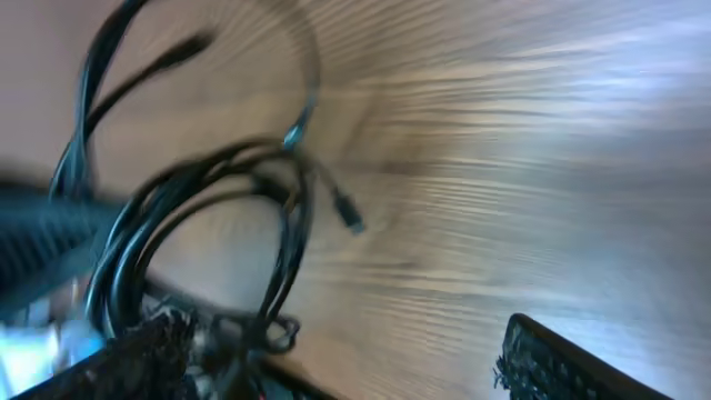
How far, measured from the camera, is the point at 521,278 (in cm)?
26.2

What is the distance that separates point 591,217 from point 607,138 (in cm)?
4.9

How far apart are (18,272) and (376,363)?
0.322 meters

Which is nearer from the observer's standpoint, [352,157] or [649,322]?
[649,322]

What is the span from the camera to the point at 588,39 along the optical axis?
0.207 metres

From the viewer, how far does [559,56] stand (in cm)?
21.7

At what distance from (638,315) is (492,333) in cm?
9.9

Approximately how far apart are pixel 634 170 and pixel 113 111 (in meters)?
0.850

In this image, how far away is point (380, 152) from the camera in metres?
0.320

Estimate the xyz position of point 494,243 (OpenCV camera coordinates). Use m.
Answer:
(0.107, 0.034, 0.270)

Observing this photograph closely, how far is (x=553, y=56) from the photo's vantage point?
0.720 feet

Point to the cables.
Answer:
(179, 192)

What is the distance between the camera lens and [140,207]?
151 millimetres

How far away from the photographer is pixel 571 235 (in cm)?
23.4

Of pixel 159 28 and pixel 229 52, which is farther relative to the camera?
pixel 159 28

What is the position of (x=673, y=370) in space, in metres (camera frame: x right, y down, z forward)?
(0.192, 0.103, 0.214)

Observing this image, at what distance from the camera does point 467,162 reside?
270 millimetres

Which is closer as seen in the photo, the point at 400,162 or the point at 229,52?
the point at 400,162
